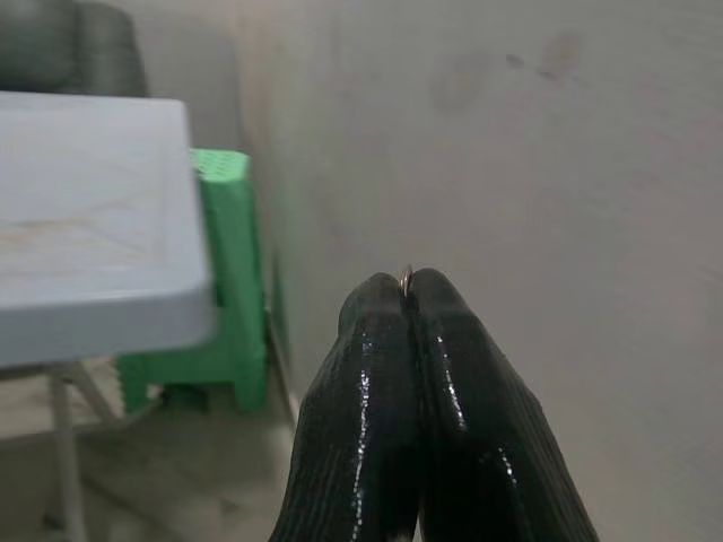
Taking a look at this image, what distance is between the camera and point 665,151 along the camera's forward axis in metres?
0.197

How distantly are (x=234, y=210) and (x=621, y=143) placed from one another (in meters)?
0.775

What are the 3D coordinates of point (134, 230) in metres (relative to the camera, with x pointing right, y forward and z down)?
(-0.174, 0.351, -0.026)

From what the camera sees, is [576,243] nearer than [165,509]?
Yes

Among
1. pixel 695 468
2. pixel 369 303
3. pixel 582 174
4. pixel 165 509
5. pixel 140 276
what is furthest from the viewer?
pixel 165 509

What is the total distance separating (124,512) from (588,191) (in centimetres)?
95.3

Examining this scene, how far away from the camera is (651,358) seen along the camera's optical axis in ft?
0.682

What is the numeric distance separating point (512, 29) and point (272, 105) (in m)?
0.864

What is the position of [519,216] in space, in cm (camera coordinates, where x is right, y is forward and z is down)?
(10.0, 28.8, -3.1)

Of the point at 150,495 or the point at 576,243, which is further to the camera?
the point at 150,495

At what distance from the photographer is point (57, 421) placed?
704 mm

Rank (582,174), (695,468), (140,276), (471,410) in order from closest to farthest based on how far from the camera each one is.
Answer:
1. (471,410)
2. (695,468)
3. (582,174)
4. (140,276)

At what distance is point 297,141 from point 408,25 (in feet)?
1.574

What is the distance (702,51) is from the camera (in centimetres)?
18.2

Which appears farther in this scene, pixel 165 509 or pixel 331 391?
pixel 165 509

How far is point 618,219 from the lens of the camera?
0.221 metres

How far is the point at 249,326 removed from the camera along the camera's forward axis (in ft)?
3.281

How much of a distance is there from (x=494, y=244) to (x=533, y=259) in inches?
1.62

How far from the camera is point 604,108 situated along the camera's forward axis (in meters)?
0.224

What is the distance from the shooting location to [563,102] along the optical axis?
25.0cm

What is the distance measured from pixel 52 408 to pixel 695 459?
819 millimetres

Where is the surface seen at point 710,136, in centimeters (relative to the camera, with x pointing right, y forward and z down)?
(13.8, 18.0, -5.1)

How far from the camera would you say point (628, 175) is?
0.214m
